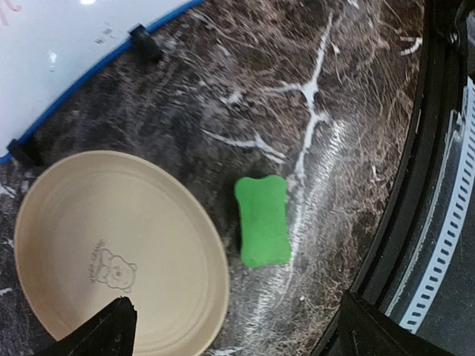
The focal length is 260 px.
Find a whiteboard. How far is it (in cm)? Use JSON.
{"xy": [56, 42], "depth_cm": 15.2}
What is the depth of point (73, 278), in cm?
19.3
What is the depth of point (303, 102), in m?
0.209
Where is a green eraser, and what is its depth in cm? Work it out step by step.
Position in the image: (261, 196)
Opposite edges: (260, 180), (266, 263)
Apparent size = √((266 − 260)² + (263 − 180)²) = 83 px
Actual size ≈ 6.4 cm
Depth = focal length × actual size ÷ apparent size = 260 × 6.4 ÷ 83 = 20.0 cm
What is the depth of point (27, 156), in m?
0.178
